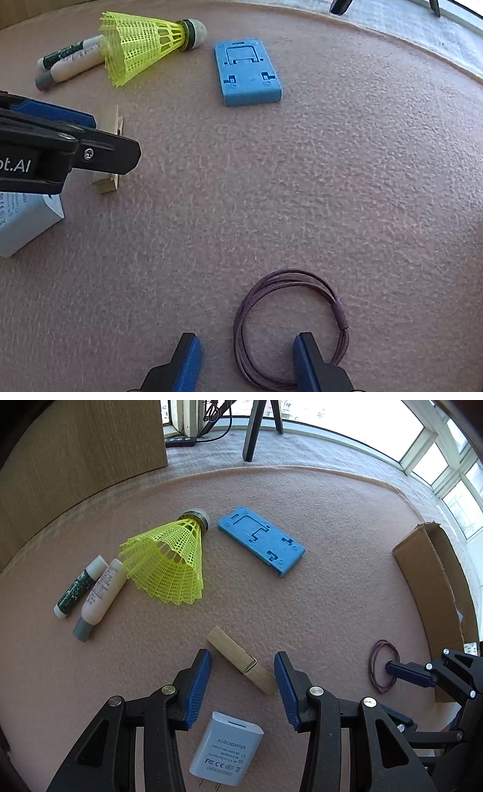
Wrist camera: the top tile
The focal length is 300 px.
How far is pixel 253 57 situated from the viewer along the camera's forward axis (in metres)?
0.203

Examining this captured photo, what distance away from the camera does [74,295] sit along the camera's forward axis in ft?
0.418

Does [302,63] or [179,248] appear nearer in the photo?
[179,248]

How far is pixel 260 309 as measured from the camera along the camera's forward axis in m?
0.122

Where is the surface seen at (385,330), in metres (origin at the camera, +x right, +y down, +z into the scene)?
(0.066, 0.058, 0.114)

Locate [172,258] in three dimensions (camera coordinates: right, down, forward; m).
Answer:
(-0.032, 0.028, 0.135)

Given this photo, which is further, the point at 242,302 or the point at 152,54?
the point at 152,54

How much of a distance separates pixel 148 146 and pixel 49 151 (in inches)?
3.21

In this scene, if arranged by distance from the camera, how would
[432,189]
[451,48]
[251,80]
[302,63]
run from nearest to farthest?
[432,189]
[251,80]
[302,63]
[451,48]

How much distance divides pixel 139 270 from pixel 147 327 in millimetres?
27

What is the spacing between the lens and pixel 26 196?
13.2 cm

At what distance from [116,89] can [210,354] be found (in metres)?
0.191

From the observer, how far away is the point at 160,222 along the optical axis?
0.145m

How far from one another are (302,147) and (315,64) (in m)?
0.088

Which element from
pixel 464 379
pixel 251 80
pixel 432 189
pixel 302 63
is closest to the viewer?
pixel 464 379

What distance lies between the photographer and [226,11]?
10.24 inches

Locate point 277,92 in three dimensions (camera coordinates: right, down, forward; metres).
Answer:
(0.022, -0.066, 0.181)

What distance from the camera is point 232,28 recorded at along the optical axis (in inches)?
9.42

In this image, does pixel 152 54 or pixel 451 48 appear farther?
pixel 451 48

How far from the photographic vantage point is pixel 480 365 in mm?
100

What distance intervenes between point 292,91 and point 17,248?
0.640 ft

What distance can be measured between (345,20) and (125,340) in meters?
0.316

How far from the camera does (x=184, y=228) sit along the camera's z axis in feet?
0.468
